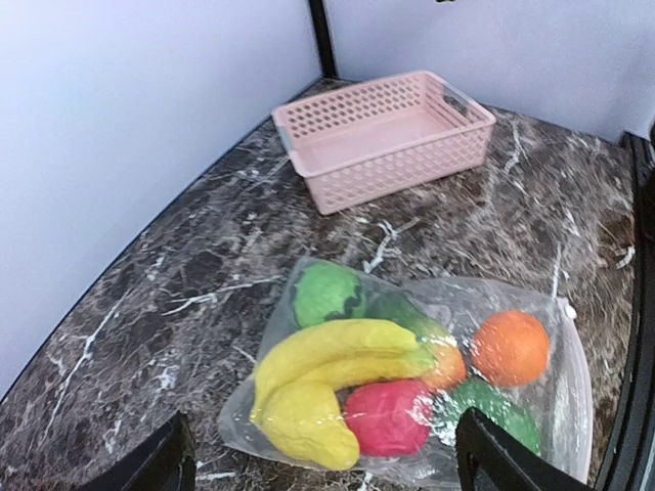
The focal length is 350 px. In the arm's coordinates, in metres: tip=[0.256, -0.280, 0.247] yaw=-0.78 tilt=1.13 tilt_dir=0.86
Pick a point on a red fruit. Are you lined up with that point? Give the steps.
Red fruit: at (387, 414)
Where the gripper would land if it went straight down: (367, 474)
Error right in the picture ≈ 0.021 m
Error up in the picture ≈ 0.040 m
Picture right, in the arm's axes = (cos(yaw), sin(yaw)) = (cos(-0.78), sin(-0.78)) = (0.711, -0.703)
Picture up, in the arm's axes = (-sin(yaw), cos(yaw)) = (0.703, 0.711)
Move = error right · picture right + error up · picture up = 0.021 · (0.711, -0.703) + 0.040 · (0.703, 0.711) = (0.043, 0.014) m
Goal = tip + move = (0.256, -0.280) + (0.043, 0.014) = (0.299, -0.266) m
Distance to move = √(0.043² + 0.014²) = 0.045 m
Lined up (within 0.02 m)? 0.045 ≥ 0.02, so no
